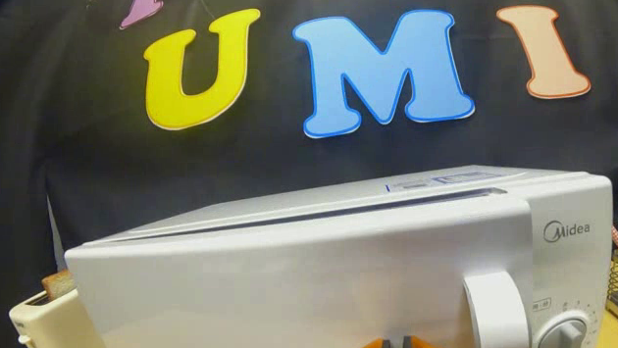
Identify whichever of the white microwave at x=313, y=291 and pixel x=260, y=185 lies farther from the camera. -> Pixel x=260, y=185.
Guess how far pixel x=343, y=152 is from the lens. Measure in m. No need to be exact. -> 0.61m.
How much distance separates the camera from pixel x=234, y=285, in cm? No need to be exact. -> 15cm.
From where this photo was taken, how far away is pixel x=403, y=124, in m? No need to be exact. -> 0.59m.
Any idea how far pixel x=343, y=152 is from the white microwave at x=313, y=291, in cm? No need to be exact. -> 49cm.
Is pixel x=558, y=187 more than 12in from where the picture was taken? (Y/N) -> N.
